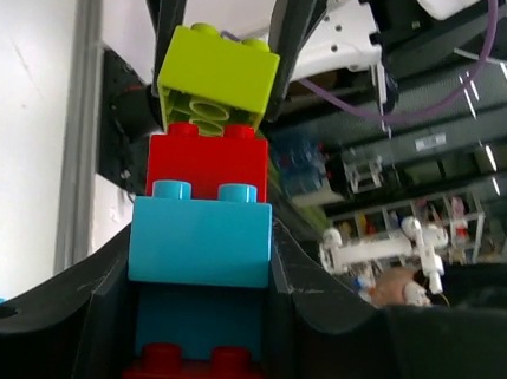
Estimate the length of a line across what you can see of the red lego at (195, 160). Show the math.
Real span ≈ 3.2 cm
Endpoints: (149, 158), (267, 164)
Span in the image = √((267 − 149)² + (164 − 158)²) = 118 px
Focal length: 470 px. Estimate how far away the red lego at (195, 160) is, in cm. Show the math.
Distance from the camera = focal length × real span / span in the image = 470 × 3.2 / 118 = 12.7 cm
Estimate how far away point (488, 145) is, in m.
4.545
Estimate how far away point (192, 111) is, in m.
0.146
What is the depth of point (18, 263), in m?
0.415
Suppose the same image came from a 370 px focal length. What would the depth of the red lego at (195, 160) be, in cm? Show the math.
Distance from the camera = focal length × real span / span in the image = 370 × 3.2 / 118 = 10.0 cm
